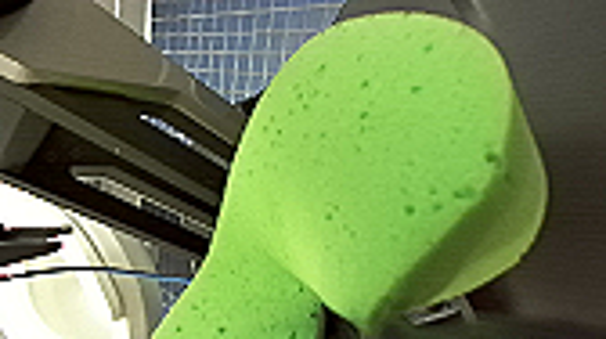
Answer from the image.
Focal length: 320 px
The surface at x=546, y=261 and the surface at x=553, y=99 sit about 146 mm from each other.
In this photo, of the surface at x=553, y=185 and the surface at x=84, y=229, the more distant one is the surface at x=84, y=229.
From the lens, the surface at x=546, y=261 is about 277 mm away.
Taking depth into account, the surface at x=560, y=250 and the surface at x=84, y=229 are 624 mm apart.
Looking through the camera, the surface at x=560, y=250 is about 271 mm away.
The depth at the surface at x=546, y=106 is 285 mm.
Relative to the camera, the surface at x=553, y=99 sits at a depth of 282 mm.
The surface at x=535, y=109 appears at a camera distance of 290 mm.
